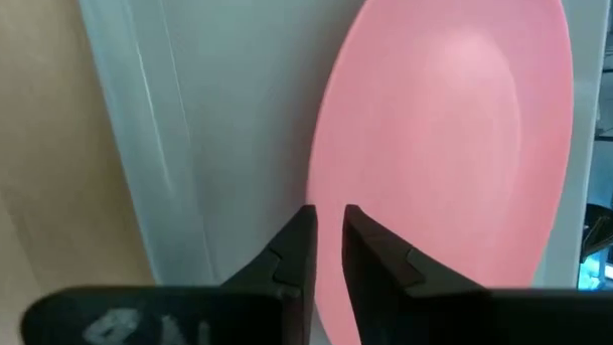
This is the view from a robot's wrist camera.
[request] Depth reading at the spot at pixel (160, 68)? Answer in a sentence.
[reply] Looking through the camera, the spot at pixel (160, 68) is about 10 cm away.
[request] How far off is the spot at pixel (2, 63) from whoever took this picture? Answer in a sentence.
[reply] The camera is separated from the spot at pixel (2, 63) by 8 cm.
[request] For this photo, is the spot at pixel (241, 12) or the spot at pixel (4, 323) closer to the camera? Answer in a sentence.
[reply] Of the spot at pixel (241, 12) and the spot at pixel (4, 323), the camera is closer to the spot at pixel (4, 323).
